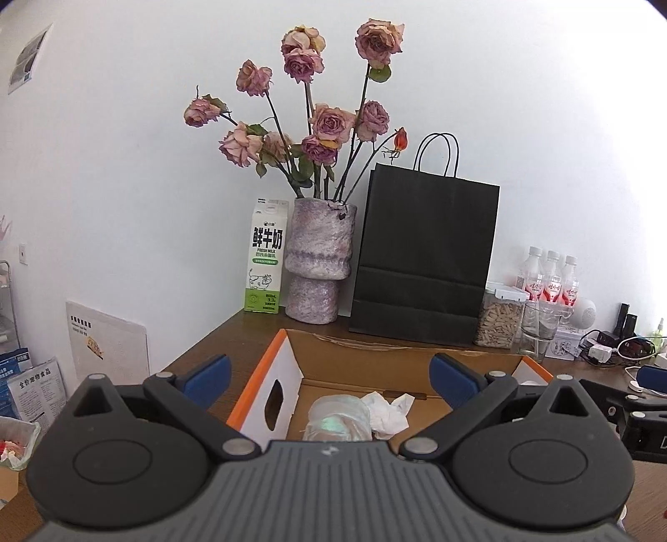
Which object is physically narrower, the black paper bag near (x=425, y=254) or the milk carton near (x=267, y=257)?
The milk carton.
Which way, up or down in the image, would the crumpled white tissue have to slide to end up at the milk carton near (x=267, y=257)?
Up.
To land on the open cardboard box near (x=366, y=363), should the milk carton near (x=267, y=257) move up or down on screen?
Down.
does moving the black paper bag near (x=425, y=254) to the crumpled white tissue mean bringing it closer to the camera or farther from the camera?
Closer.
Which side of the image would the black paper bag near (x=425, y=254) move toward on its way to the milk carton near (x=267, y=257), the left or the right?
Left.
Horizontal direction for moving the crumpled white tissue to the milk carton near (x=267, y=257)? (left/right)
Left.
